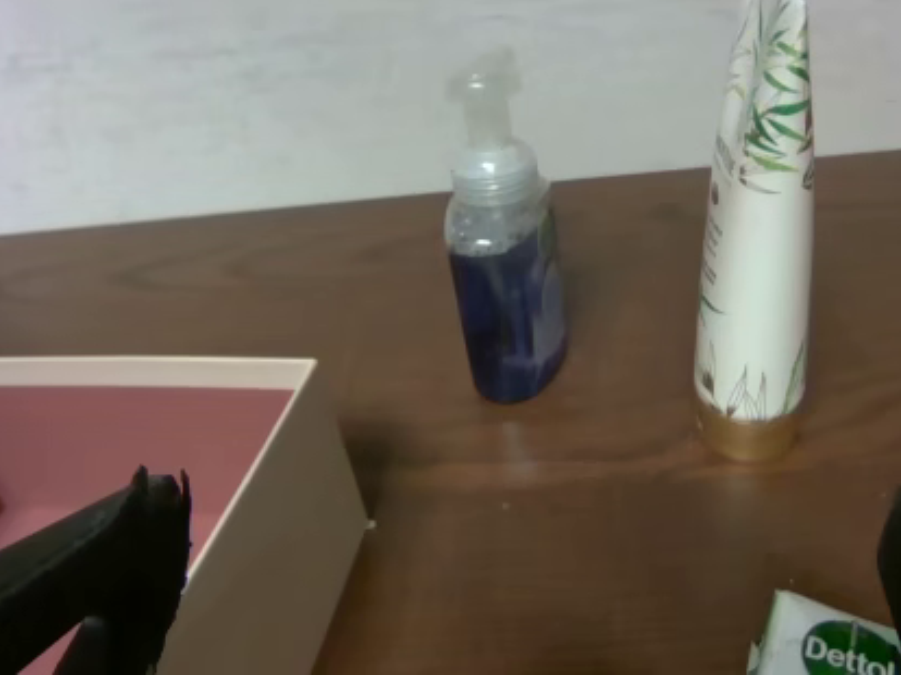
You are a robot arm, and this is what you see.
quick depth q: does the small green-and-white Dettol packet at pixel (821, 641) need to go farther from the cam or closer to the cam to get to the bottle at pixel (501, 229)?
Farther

Pick the small green-and-white Dettol packet at pixel (821, 641) as your reference: is the bottle at pixel (501, 229) to the left or to the right in the frame?
Left

Which is it in the photo: is the bottle at pixel (501, 229) up or down from the small green-and-white Dettol packet at pixel (821, 641)?
Up

